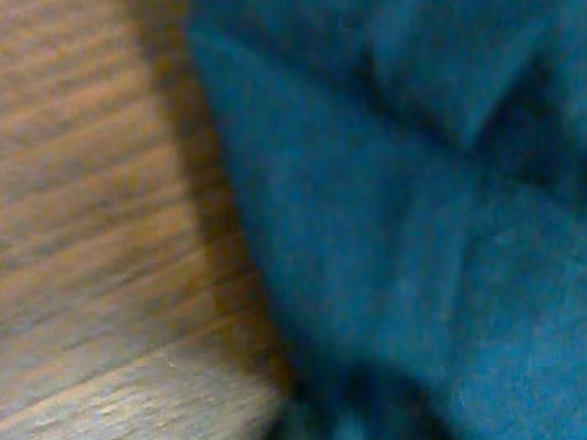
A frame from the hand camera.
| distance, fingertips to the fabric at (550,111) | 6.6 cm |
